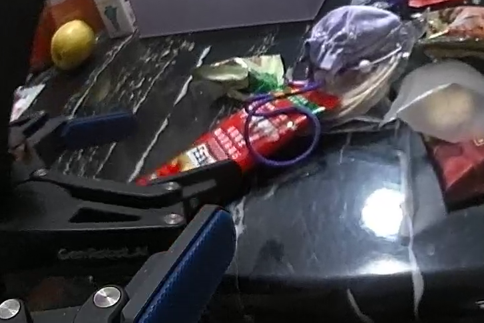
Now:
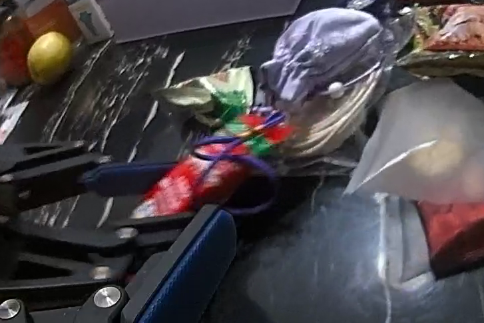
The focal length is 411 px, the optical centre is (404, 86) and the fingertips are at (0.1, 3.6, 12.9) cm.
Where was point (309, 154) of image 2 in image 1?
[340, 116]
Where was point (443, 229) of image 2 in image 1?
[456, 167]
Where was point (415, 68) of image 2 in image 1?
[430, 49]
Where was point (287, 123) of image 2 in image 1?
[324, 89]
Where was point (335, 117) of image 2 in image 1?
[363, 88]
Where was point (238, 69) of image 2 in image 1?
[268, 56]
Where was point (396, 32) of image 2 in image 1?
[410, 30]
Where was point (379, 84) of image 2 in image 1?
[400, 64]
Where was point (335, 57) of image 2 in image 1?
[365, 40]
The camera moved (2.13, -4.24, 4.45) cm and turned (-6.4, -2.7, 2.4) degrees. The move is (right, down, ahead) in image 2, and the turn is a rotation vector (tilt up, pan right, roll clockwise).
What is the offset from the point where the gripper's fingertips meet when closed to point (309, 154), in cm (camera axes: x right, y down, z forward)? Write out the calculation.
In image 1: (340, 116)
Lens distortion: small
With the camera's turn undone = (340, 116) rotated by (6.4, 2.7, -2.4) degrees = (360, 72)
Parallax in y = 72 - 154 = -82 px
Pixels from centre = 72 - 86 = -14 px
Depth = (focal length * move down - pixels from centre * move ahead) / parallax = (411 * (-4.24) - (-14) * 4.45) / (-82) = (-1742.64 - (-62.3)) / (-82) = -1680.34 / (-82) = 20.5 cm
Right of the camera ~ -4.9 cm
Down from the camera ~ 3.5 cm
From the fingertips = (right, down, depth) - fingertips = (-4.9, 3.5, 20.5) - (0.1, 3.6, 12.9) = (-5.0, -0.1, 7.6) cm
Would the fingertips close on that exact spot? no
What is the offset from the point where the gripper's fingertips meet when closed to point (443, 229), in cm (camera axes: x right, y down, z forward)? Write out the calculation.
In image 1: (456, 167)
Lens distortion: small
With the camera's turn undone = (456, 167) rotated by (6.4, 2.7, -2.4) degrees = (477, 118)
Parallax in y = 118 - 229 = -111 px
Pixels from centre = 118 - 86 = 32 px
Depth = (focal length * move down - pixels from centre * move ahead) / parallax = (411 * (-4.24) - 32 * 4.45) / (-111) = (-1742.64 - 142.4) / (-111) = -1885.04 / (-111) = 17.0 cm
Right of the camera ~ 1.7 cm
Down from the camera ~ 6.2 cm
From the fingertips = (right, down, depth) - fingertips = (1.7, 6.2, 17.0) - (0.1, 3.6, 12.9) = (1.6, 2.6, 4.1) cm
Would the fingertips close on that exact spot? no
